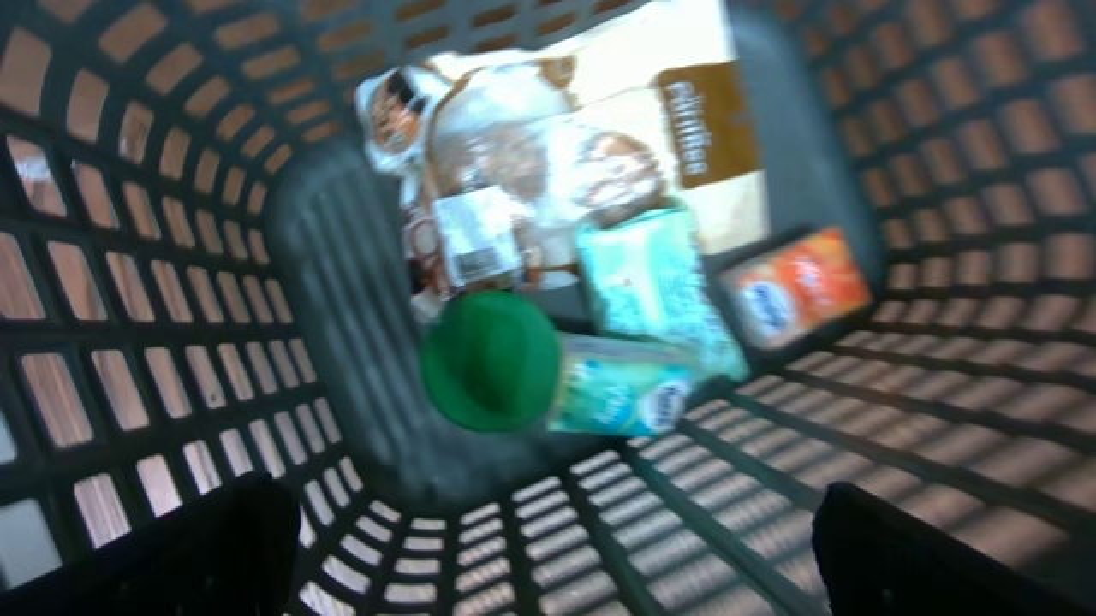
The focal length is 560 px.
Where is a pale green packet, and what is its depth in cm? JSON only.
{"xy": [641, 257], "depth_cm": 32.3}
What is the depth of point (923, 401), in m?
0.235
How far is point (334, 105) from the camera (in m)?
0.300
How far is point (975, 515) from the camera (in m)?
0.160
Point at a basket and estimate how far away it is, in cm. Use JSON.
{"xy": [211, 334], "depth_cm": 23.0}
